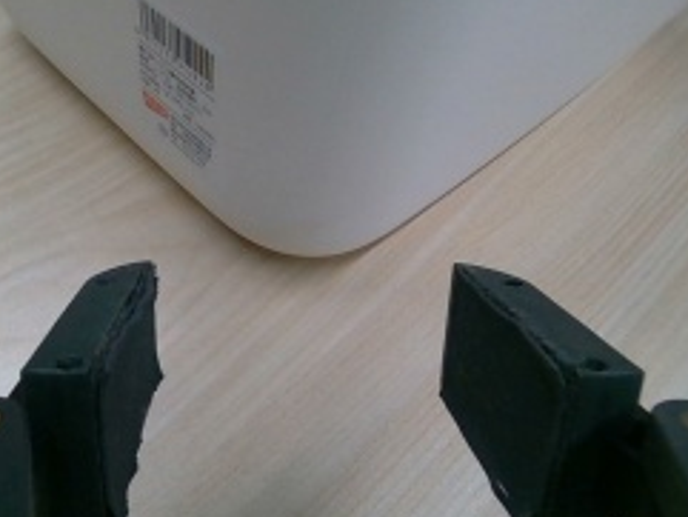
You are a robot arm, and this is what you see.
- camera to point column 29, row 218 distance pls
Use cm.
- I'd estimate 16.6 centimeters.
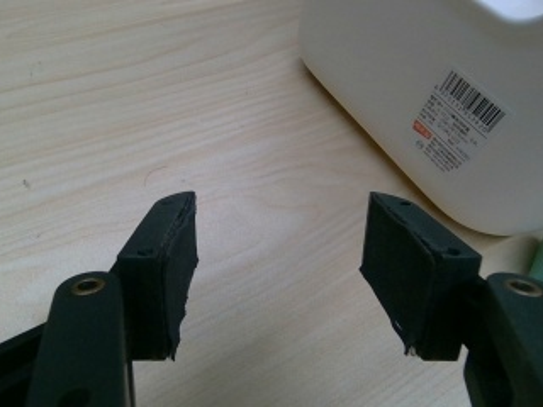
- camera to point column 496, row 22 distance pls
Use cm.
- I'd estimate 11.6 centimeters.
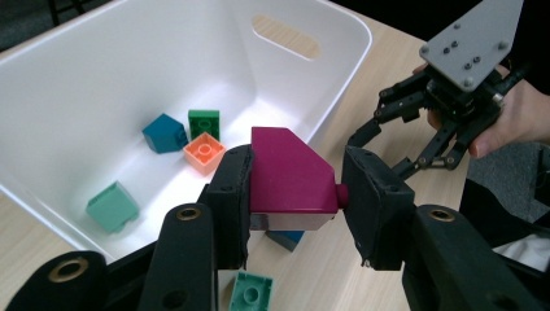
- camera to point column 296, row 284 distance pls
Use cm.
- I'd estimate 25.9 centimeters.
